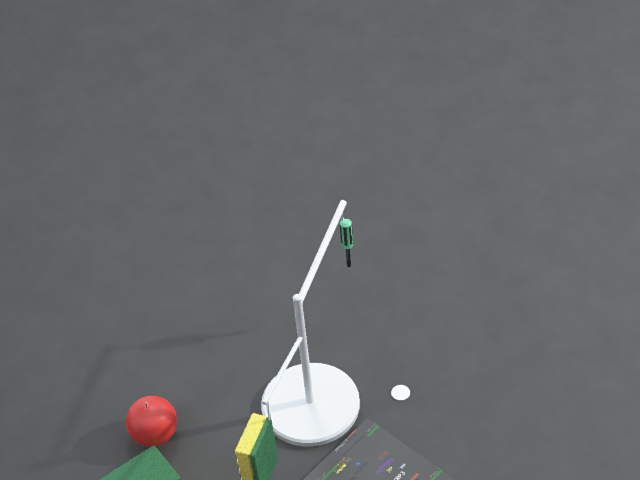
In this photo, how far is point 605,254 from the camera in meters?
1.812

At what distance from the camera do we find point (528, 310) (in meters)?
1.750

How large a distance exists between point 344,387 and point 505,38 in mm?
795

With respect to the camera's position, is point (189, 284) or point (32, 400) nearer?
point (32, 400)

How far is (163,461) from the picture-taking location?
5.202ft

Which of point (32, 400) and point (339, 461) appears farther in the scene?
point (32, 400)

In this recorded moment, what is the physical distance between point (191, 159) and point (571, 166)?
1.957 ft

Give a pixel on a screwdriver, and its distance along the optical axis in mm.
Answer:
(346,238), 1639 mm

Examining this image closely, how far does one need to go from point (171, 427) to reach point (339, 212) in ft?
1.143

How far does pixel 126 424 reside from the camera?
63.72 inches

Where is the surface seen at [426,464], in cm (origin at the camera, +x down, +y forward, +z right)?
(28.0, 157.4, 13.3)

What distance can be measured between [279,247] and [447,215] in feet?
0.840

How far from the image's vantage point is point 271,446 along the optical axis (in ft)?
4.993

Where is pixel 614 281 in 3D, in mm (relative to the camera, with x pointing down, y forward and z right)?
(58, 1776, 415)

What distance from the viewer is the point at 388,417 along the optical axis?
5.388 feet

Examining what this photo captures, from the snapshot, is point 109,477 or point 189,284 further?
point 189,284

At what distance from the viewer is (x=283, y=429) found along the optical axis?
63.93 inches

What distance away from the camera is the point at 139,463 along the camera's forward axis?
158.6 cm
